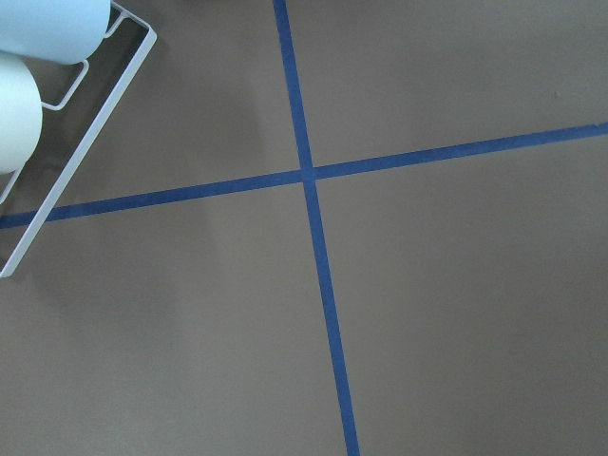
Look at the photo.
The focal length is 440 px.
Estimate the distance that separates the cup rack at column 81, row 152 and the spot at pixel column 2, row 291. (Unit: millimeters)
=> roughly 128 millimeters
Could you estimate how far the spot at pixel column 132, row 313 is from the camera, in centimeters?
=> roughly 35.1 centimeters
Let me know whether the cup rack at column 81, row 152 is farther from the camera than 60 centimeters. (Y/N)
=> N
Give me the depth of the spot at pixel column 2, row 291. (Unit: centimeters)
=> roughly 34.9 centimeters
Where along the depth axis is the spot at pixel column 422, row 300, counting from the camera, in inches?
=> roughly 14.0 inches
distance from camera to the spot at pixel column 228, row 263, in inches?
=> roughly 13.8 inches
